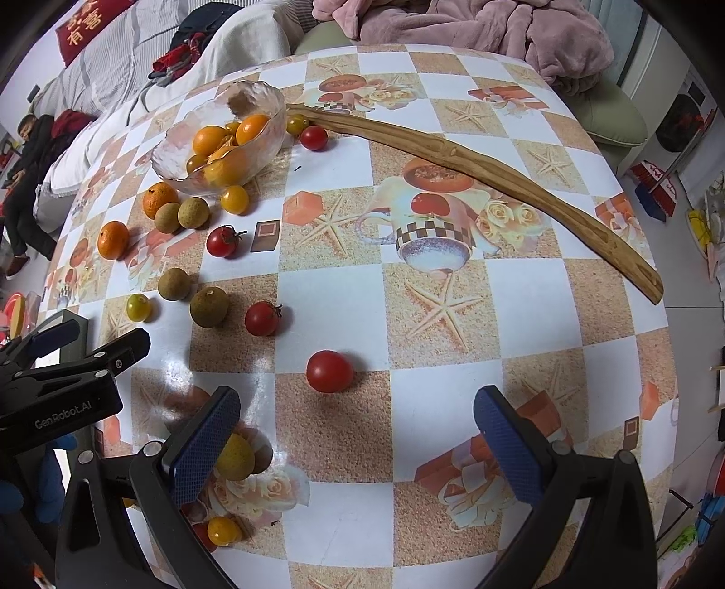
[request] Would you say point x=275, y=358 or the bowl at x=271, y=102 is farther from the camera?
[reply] the bowl at x=271, y=102
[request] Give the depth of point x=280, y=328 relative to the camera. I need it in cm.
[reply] 16.3 centimetres
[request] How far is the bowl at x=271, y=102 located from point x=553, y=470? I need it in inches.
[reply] 11.7 inches
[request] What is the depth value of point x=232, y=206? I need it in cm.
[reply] 18.2 centimetres
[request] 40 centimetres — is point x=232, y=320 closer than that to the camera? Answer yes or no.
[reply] yes
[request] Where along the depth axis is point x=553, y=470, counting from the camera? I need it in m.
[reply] 0.054 metres
